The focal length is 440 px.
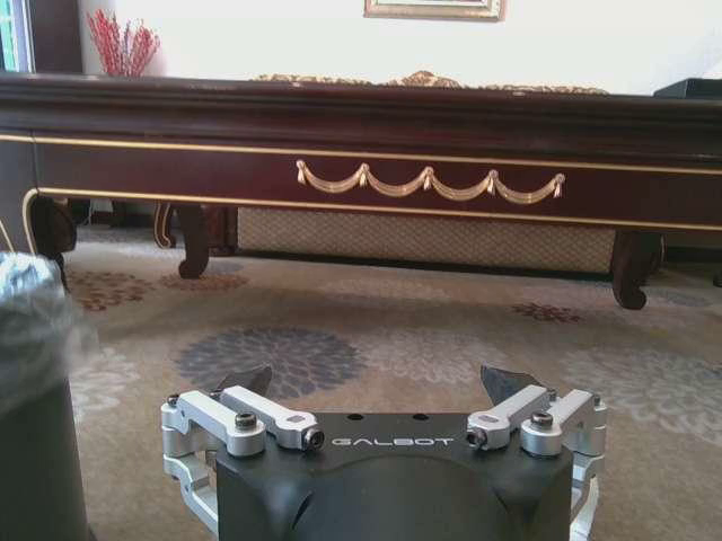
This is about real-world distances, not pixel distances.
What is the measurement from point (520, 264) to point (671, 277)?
822 millimetres

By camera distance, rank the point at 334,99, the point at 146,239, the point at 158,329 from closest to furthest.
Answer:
1. the point at 334,99
2. the point at 158,329
3. the point at 146,239

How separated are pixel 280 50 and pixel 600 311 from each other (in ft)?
7.675

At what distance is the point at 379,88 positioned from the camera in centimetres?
70.3

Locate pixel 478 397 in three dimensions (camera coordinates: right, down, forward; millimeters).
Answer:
(214, 215, 764)

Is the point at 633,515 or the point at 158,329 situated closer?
the point at 633,515

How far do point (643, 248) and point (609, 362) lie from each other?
0.641m

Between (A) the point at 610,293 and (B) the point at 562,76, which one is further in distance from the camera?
(B) the point at 562,76

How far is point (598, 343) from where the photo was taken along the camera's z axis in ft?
3.558

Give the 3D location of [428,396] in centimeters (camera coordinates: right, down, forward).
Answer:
(12.5, 21.1, 75.9)

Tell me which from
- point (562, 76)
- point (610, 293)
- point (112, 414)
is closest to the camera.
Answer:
point (112, 414)

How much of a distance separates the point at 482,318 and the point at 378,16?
2.158 m

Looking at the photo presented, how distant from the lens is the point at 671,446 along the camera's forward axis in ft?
2.082

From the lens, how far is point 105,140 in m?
0.783

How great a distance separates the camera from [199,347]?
3.014ft

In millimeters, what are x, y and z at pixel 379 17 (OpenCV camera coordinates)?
(145, -1530, 2612)

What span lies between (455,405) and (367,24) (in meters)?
2.556

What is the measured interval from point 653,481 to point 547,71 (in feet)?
8.588

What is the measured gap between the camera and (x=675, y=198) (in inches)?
28.56

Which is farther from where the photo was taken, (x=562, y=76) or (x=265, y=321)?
(x=562, y=76)

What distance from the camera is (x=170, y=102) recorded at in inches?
29.27

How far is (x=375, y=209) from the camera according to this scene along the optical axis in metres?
0.778

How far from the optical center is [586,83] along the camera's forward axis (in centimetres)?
253.9
